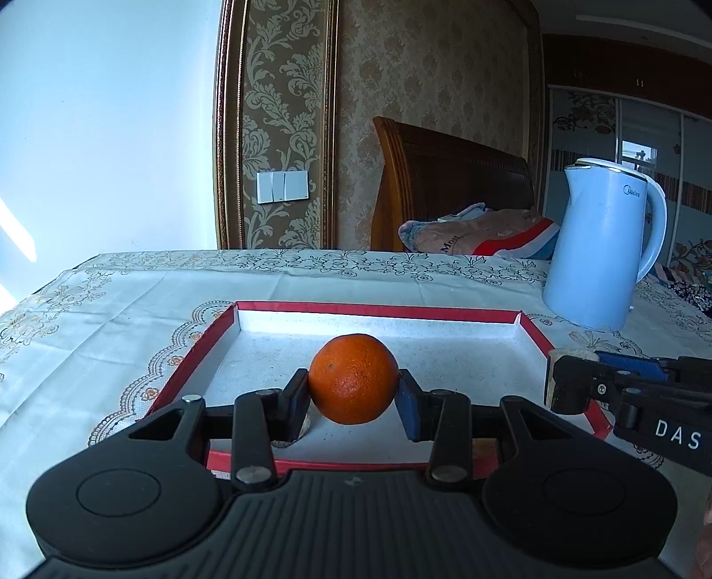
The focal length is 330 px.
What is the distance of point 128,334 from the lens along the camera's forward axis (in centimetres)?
32.6

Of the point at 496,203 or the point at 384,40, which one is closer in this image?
the point at 384,40

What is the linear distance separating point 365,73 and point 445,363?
116.9 centimetres

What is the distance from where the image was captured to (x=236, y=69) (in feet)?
2.29

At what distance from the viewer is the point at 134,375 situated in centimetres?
26.2

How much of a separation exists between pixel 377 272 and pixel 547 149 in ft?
10.87

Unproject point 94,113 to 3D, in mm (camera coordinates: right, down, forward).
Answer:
(-644, -457, 545)

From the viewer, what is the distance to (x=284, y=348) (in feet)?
1.06

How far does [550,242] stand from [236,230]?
1.52 meters

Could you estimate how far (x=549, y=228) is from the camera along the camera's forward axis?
1.66 m

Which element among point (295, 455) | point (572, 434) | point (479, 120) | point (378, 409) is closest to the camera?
point (572, 434)

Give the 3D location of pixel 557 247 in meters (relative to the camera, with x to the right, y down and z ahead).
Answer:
(0.305, -0.073, 0.423)

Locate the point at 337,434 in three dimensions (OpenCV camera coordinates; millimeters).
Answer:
(-10, 99, 226)

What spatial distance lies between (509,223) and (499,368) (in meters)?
1.38

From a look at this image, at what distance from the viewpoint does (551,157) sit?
2.88 meters

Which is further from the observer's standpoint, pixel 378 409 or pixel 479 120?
pixel 479 120

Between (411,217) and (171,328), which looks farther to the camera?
(411,217)

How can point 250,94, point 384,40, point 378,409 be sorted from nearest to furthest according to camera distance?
1. point 378,409
2. point 250,94
3. point 384,40

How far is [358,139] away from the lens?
3.717ft

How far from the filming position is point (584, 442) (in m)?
0.06

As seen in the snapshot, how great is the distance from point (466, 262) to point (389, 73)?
3.223 feet

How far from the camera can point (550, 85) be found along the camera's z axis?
2.55 meters

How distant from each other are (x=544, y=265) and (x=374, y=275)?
403 millimetres
